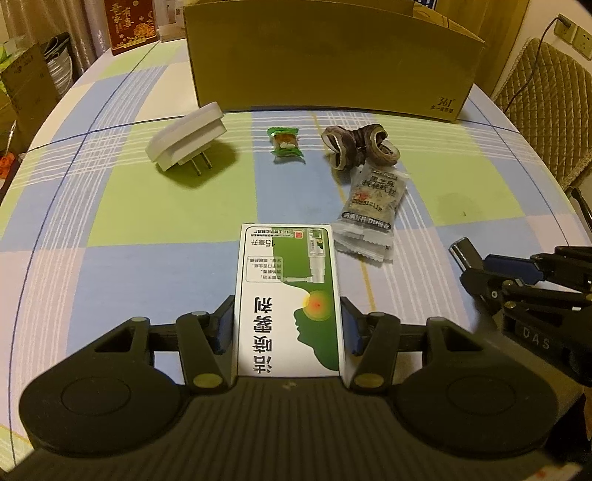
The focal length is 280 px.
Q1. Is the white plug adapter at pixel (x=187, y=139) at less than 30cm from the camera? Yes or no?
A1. yes

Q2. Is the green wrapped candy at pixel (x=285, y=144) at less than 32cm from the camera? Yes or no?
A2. yes

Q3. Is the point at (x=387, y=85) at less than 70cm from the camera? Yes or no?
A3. yes

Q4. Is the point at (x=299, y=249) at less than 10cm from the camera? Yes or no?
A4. no

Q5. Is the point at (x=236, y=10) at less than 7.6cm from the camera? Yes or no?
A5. no

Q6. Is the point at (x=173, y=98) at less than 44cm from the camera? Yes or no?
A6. yes

